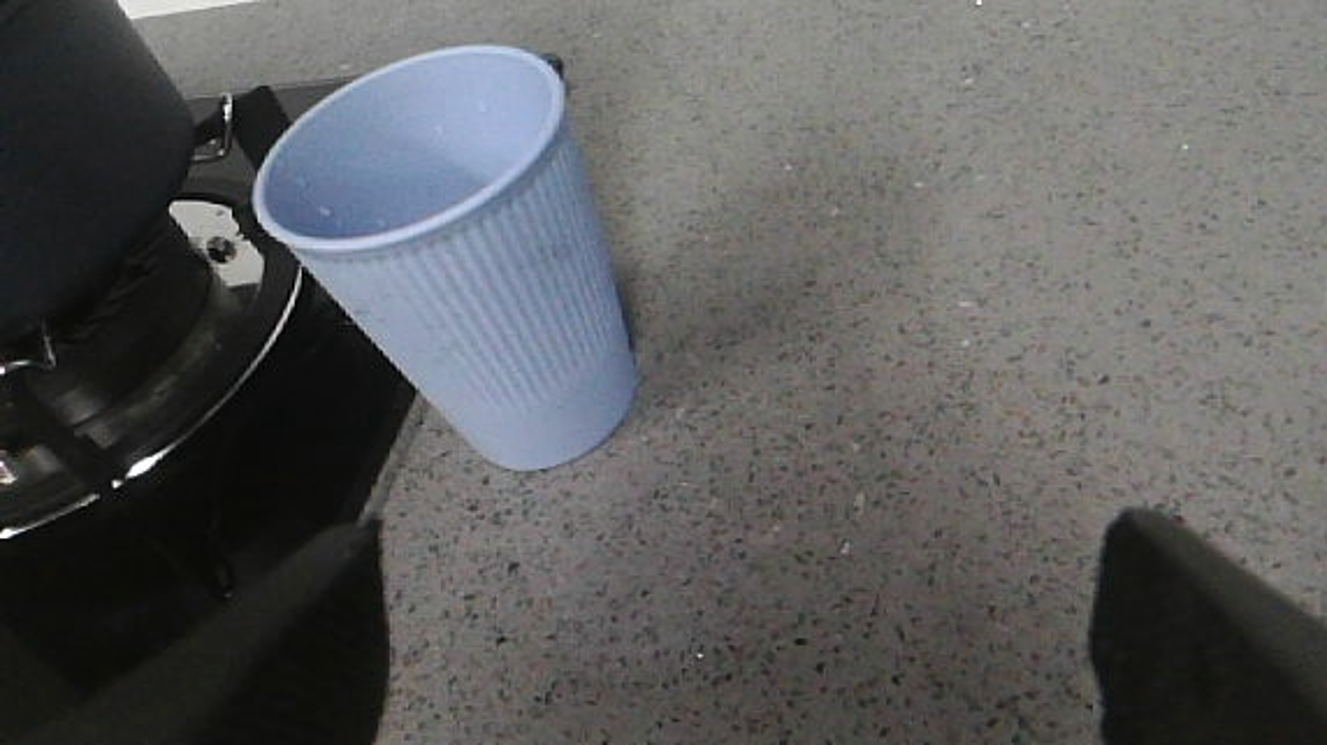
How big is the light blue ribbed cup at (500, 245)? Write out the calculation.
Real size ≈ 11.8 cm
Edge pixels: (349, 86), (634, 385)
Size in the image = √((634 - 349)² + (385 - 86)²) = 413 px
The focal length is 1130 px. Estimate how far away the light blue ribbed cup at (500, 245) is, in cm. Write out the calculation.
Depth = focal length × real size / size in the image = 1130 × 11.8 / 413 = 32.3 cm
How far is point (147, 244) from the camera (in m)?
0.408
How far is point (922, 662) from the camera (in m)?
0.273
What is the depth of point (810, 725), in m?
0.268
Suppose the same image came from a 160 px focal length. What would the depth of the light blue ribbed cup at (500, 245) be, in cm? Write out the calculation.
Depth = focal length × real size / size in the image = 160 × 11.8 / 413 = 4.6 cm
